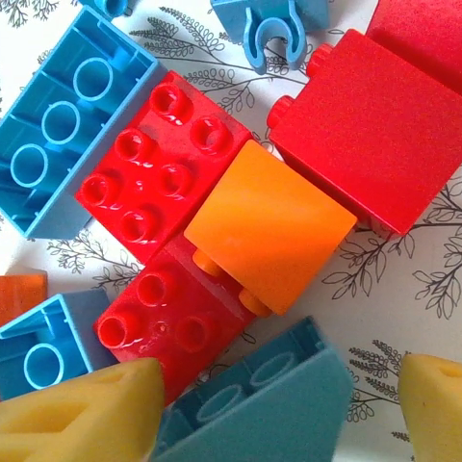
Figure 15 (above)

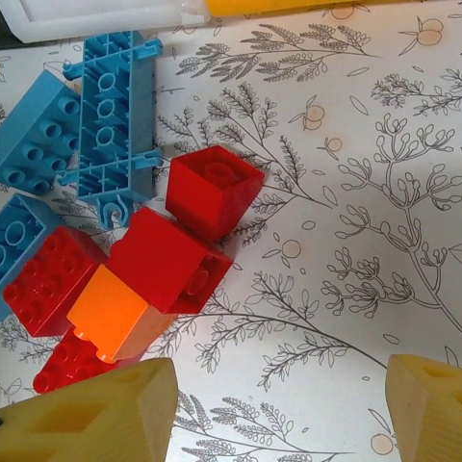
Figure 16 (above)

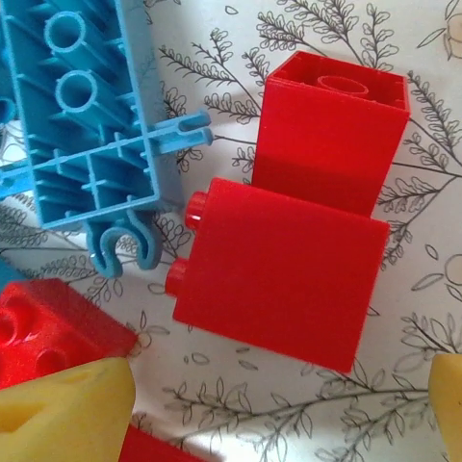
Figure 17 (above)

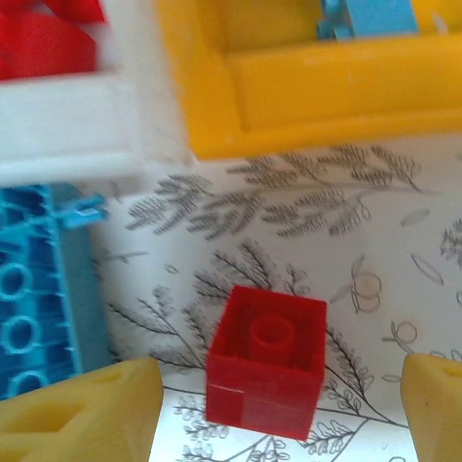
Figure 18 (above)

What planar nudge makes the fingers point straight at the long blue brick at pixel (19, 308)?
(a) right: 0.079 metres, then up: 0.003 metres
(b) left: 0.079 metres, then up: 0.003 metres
(b)
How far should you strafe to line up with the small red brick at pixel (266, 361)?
left: 0.004 metres
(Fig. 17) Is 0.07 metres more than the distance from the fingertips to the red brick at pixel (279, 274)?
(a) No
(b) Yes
(b)
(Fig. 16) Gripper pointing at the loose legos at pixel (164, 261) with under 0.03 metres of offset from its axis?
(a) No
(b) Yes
(a)
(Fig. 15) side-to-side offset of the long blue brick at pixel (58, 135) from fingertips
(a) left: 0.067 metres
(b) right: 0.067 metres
(a)
